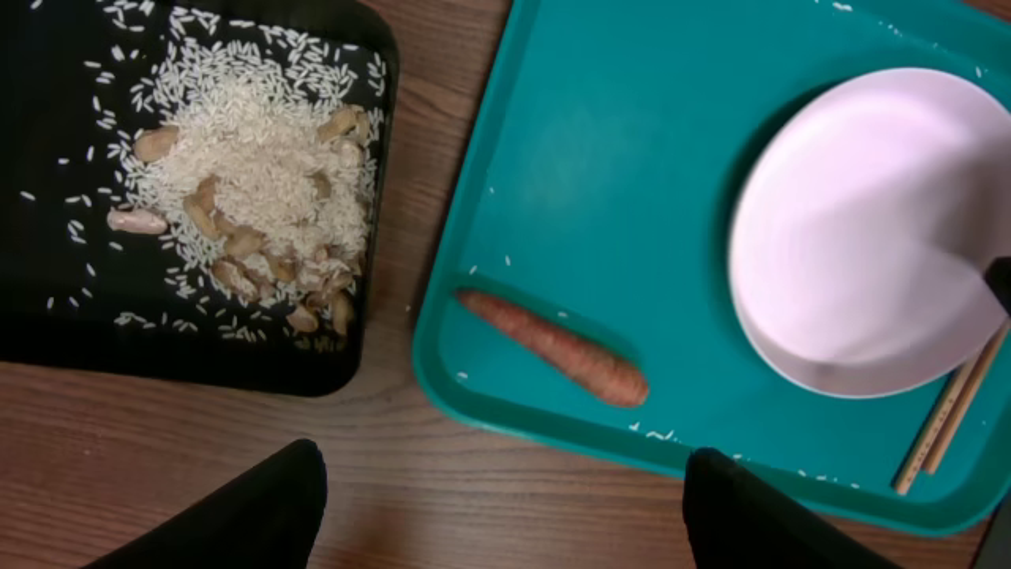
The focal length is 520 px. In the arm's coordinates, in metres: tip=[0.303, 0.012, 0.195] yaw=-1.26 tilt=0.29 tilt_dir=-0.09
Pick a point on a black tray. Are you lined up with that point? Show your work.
Black tray: pixel (60, 33)
Where the gripper would land: (464, 279)
Error right in the image ≈ -0.193 m
Error up in the image ≈ 0.122 m
Image right, in the arm's axes = (cos(yaw), sin(yaw)) = (cos(-1.26), sin(-1.26)) = (0.306, -0.952)
Image up, in the arm's axes = (-sin(yaw), cos(yaw)) = (0.952, 0.306)
Move = error right · image right + error up · image up = -0.193 · (0.306, -0.952) + 0.122 · (0.952, 0.306) = (0.057, 0.221) m
New position = tip + move = (0.303, 0.012) + (0.057, 0.221) = (0.360, 0.233) m
Length of the move = √(0.057² + 0.221²) = 0.228 m
Lined up (within 0.02 m)? 0.228 ≥ 0.02, so no
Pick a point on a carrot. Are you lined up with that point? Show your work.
Carrot: pixel (591, 365)
Where the gripper would land: (464, 279)
Error right in the image ≈ 0.069 m
Error up in the image ≈ -0.045 m
Image right, in the arm's axes = (cos(yaw), sin(yaw)) = (cos(-1.26), sin(-1.26)) = (0.306, -0.952)
Image up, in the arm's axes = (-sin(yaw), cos(yaw)) = (0.952, 0.306)
Move = error right · image right + error up · image up = 0.069 · (0.306, -0.952) + (-0.045) · (0.952, 0.306) = (-0.022, -0.079) m
New position = tip + move = (0.303, 0.012) + (-0.022, -0.079) = (0.281, -0.067) m
Length of the move = √((-0.022)² + (-0.079)²) = 0.082 m
Lined up (within 0.02 m)? 0.082 ≥ 0.02, so no
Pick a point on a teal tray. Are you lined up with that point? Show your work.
Teal tray: pixel (648, 89)
Where the gripper would land: (464, 279)
Error right in the image ≈ 0.100 m
Error up in the image ≈ 0.105 m
Image right, in the arm's axes = (cos(yaw), sin(yaw)) = (cos(-1.26), sin(-1.26)) = (0.306, -0.952)
Image up, in the arm's axes = (-sin(yaw), cos(yaw)) = (0.952, 0.306)
Move = error right · image right + error up · image up = 0.100 · (0.306, -0.952) + 0.105 · (0.952, 0.306) = (0.131, -0.063) m
New position = tip + move = (0.303, 0.012) + (0.131, -0.063) = (0.434, -0.051) m
Length of the move = √(0.131² + (-0.063)²) = 0.145 m
Lined up (within 0.02 m)? 0.145 ≥ 0.02, so no
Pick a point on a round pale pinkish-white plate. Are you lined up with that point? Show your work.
Round pale pinkish-white plate: pixel (872, 229)
Where the gripper would land: (464, 279)
Error right in the image ≈ 0.248 m
Error up in the image ≈ 0.029 m
Image right, in the arm's axes = (cos(yaw), sin(yaw)) = (cos(-1.26), sin(-1.26)) = (0.306, -0.952)
Image up, in the arm's axes = (-sin(yaw), cos(yaw)) = (0.952, 0.306)
Move = error right · image right + error up · image up = 0.248 · (0.306, -0.952) + 0.029 · (0.952, 0.306) = (0.103, -0.227) m
New position = tip + move = (0.303, 0.012) + (0.103, -0.227) = (0.406, -0.215) m
Length of the move = √(0.103² + (-0.227)²) = 0.249 m
Lined up (within 0.02 m)? 0.249 ≥ 0.02, so no
